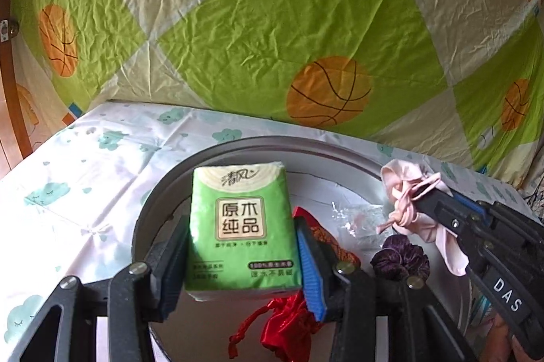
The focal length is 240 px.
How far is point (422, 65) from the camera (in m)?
0.32
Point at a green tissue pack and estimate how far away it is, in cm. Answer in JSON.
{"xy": [243, 249], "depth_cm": 9.7}
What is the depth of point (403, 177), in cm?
13.7
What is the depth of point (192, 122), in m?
0.42
